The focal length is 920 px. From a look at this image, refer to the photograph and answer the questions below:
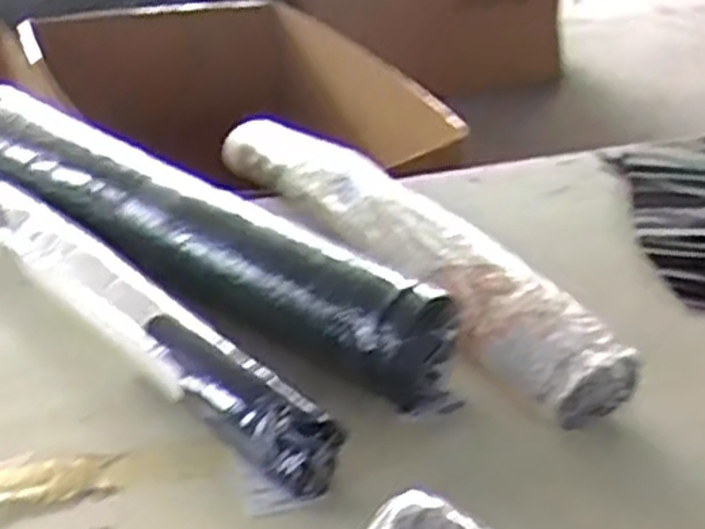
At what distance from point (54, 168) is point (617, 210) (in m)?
0.879

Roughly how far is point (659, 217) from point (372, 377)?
1087 mm

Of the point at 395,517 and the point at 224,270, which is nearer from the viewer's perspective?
the point at 395,517

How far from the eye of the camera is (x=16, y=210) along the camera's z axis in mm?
1077

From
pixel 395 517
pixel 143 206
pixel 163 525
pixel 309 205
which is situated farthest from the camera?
pixel 309 205

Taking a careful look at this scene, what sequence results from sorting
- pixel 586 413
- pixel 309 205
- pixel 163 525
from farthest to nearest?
pixel 309 205
pixel 586 413
pixel 163 525

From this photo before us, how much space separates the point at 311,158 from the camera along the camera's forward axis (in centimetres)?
131.7

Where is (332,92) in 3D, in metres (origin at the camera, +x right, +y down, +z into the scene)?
(-0.048, -0.417, 2.228)

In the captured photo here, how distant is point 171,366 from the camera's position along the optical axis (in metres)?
0.879

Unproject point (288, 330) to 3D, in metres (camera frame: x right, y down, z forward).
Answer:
(-0.069, 0.070, 0.974)

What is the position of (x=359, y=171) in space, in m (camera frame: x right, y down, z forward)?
(0.010, -0.129, 1.274)

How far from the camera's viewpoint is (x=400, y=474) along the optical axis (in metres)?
0.951

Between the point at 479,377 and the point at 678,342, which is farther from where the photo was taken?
the point at 678,342

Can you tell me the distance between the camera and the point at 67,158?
1.133m

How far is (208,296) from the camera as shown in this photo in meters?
1.019

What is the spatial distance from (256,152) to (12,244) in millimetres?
445

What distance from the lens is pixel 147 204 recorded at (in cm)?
109.3

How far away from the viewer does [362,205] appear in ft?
4.011

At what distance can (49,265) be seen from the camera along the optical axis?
1045 mm

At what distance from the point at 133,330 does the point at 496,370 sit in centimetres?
39.2

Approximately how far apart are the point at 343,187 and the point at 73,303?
41.1 centimetres

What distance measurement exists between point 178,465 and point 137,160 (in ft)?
1.490

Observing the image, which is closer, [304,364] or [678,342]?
[304,364]
